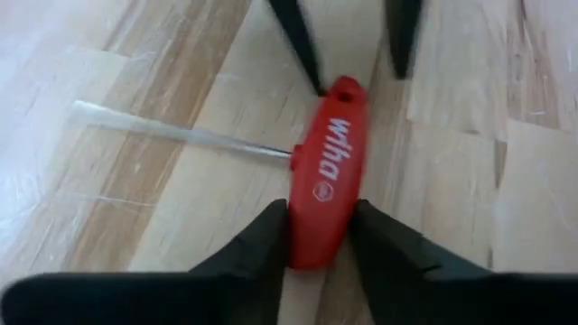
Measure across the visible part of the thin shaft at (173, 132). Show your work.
Physical size ~ 8.8 cm
Endpoints: (73, 109), (276, 157)
Apparent size = sqrt((276 - 73)**2 + (157 - 109)**2) = 209 px
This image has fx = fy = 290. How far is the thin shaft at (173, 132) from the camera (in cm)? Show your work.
Depth = focal length * physical size / apparent size = 290 * 8.8 / 209 = 12.2 cm
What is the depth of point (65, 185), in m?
0.11
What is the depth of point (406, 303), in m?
0.07
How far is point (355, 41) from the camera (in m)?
0.14
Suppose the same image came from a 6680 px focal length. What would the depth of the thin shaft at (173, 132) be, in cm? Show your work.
Depth = focal length * physical size / apparent size = 6680 * 8.8 / 209 = 281.3 cm
